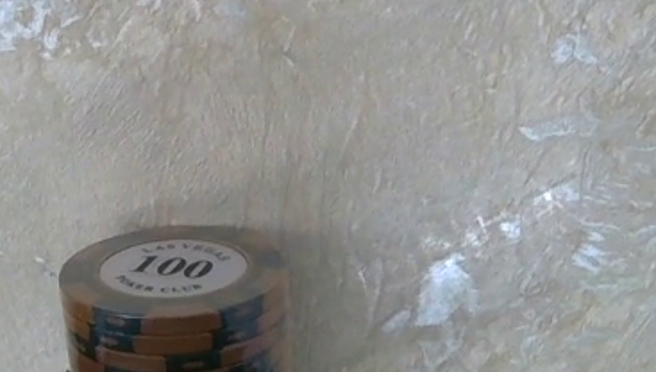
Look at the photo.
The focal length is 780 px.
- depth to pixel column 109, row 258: 5.4 in
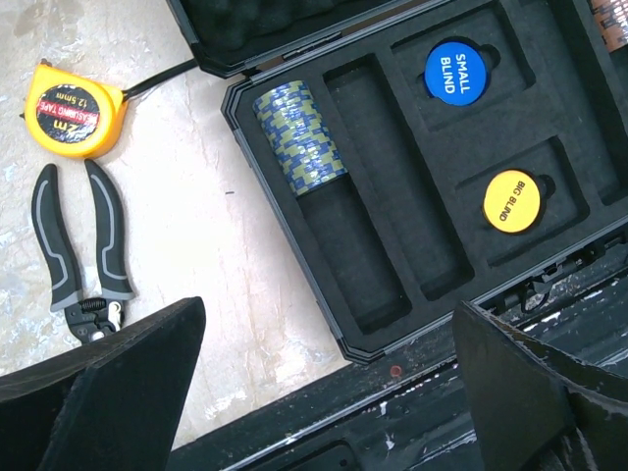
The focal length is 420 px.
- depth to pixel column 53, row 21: 12.5 in
